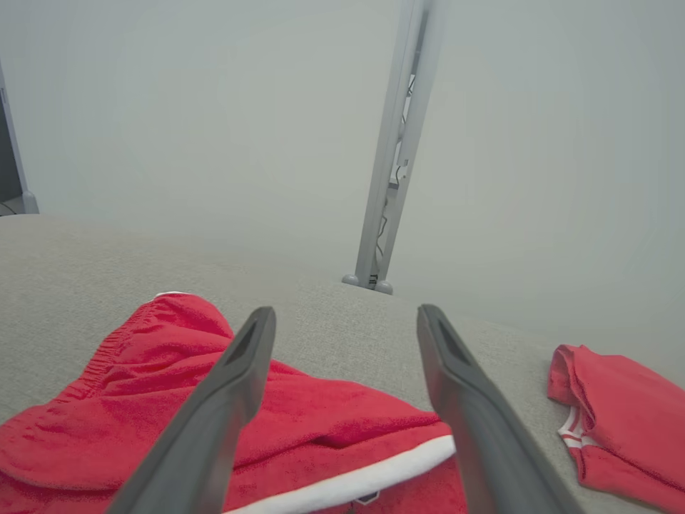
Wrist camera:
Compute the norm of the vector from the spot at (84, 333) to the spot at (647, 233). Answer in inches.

About 31.3 inches.

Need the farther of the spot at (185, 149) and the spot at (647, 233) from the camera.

The spot at (185, 149).

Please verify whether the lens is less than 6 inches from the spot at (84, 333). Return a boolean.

False

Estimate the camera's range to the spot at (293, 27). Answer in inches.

About 25.4 inches.

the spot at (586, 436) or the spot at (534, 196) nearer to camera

The spot at (586, 436).

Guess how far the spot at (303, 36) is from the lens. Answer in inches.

About 25.4 inches.

